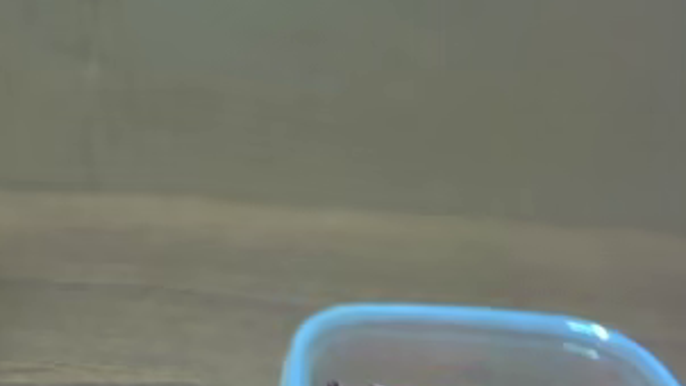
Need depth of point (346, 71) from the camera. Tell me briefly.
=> Roughly 59.5 centimetres.
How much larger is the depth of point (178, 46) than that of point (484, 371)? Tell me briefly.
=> That's about 21.2 centimetres.
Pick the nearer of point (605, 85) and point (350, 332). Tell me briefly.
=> I'd say point (350, 332).
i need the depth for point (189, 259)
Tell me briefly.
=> Close to 53.3 centimetres.
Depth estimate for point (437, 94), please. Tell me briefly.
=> I'd say 60.5 centimetres.
